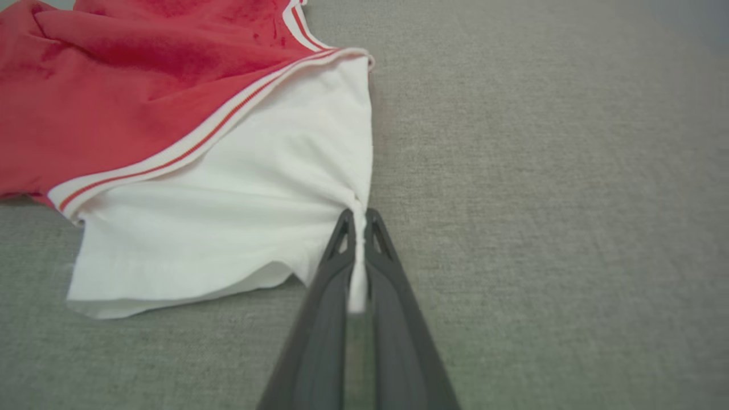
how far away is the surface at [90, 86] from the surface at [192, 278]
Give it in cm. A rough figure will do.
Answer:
16 cm
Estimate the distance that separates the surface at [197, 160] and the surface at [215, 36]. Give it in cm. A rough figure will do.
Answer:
9 cm
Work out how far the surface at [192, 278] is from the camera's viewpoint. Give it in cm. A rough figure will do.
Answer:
10 cm
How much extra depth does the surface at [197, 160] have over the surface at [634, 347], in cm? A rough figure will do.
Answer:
4 cm
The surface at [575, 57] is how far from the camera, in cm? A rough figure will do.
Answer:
18 cm
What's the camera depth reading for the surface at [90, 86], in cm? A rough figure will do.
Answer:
16 cm
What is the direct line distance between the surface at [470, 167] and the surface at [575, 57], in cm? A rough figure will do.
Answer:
14 cm
